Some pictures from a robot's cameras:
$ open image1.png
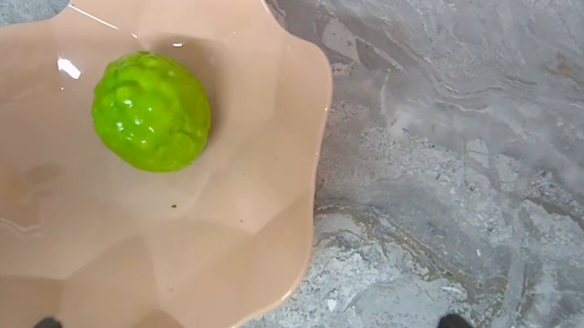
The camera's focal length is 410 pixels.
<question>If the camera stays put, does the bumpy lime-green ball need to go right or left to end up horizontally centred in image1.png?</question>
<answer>right</answer>
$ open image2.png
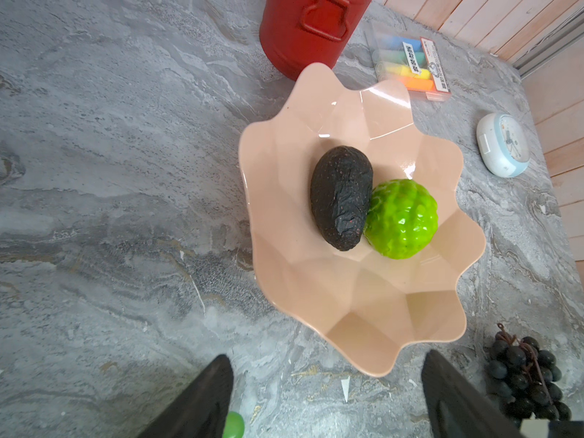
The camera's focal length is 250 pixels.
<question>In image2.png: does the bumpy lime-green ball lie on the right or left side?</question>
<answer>right</answer>
